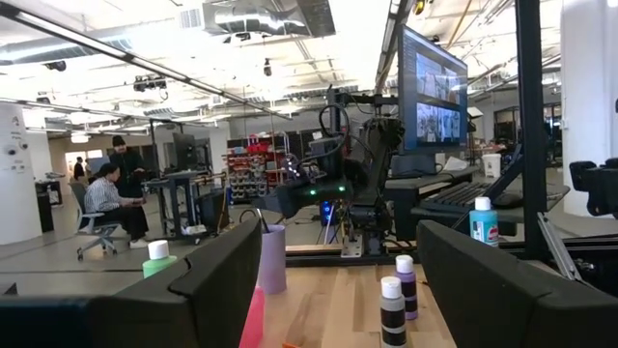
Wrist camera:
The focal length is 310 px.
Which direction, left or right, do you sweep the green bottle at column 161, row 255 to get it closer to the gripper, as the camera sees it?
right
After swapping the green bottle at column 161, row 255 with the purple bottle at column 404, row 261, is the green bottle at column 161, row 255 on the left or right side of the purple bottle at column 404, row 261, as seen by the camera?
right
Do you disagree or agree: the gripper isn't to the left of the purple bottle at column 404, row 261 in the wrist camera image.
disagree
